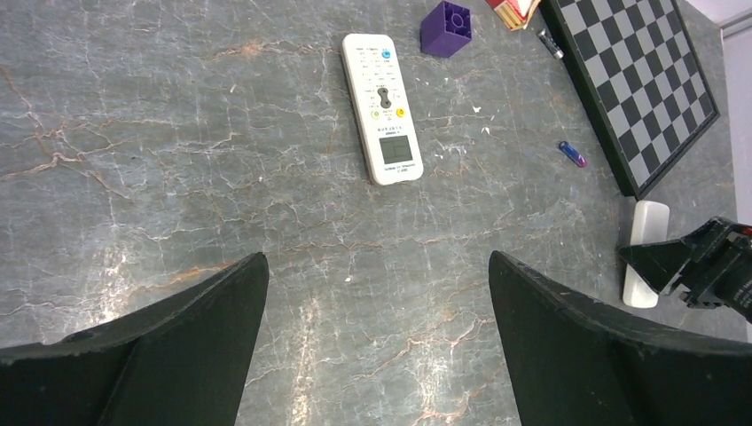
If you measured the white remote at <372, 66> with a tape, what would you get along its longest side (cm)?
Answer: 12.9 centimetres
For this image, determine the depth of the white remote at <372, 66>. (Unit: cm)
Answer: 32.6 centimetres
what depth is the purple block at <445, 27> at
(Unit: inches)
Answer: 13.8 inches
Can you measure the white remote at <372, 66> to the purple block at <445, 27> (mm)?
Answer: 85 millimetres
